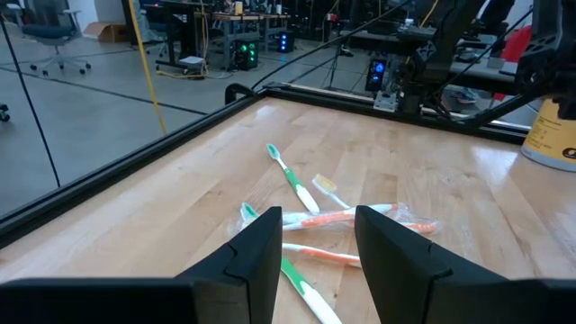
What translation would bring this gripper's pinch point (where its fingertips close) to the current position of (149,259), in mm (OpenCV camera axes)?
(-143, 70, 163)

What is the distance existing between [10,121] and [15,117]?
10.2cm

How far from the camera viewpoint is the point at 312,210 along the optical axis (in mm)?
358

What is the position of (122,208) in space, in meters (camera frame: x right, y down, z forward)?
(-0.193, 0.049, 0.333)

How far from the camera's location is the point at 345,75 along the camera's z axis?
4178mm

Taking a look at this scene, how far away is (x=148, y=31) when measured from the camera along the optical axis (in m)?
5.16

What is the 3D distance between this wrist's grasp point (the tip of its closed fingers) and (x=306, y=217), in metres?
0.22

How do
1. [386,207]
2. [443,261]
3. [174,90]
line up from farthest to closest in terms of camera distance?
[174,90] > [386,207] > [443,261]

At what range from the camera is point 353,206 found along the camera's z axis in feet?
1.24

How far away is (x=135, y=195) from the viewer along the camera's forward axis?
35.5cm

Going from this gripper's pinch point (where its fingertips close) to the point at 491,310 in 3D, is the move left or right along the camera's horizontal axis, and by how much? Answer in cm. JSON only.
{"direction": "right", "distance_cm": 2.0}

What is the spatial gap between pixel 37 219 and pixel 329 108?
606mm

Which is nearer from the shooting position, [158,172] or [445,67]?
[158,172]

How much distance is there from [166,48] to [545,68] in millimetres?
5779

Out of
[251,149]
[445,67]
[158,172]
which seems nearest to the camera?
[158,172]

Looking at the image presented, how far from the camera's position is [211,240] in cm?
30.1

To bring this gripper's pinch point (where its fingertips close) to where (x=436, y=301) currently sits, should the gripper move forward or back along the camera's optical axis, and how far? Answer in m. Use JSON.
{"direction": "back", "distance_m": 0.053}

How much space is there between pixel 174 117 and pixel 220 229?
112.65 inches

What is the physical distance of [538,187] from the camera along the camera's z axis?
469 millimetres

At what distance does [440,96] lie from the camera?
68.7cm

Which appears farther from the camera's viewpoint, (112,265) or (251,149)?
(251,149)

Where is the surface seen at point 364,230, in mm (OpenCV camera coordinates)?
(24, 21, 95)

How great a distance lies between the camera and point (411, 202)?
39.9 centimetres

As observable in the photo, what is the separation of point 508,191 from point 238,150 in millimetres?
437

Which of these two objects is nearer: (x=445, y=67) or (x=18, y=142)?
(x=445, y=67)

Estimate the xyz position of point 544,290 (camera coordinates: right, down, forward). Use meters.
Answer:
(0.031, 0.015, 0.035)

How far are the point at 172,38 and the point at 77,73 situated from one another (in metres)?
1.46
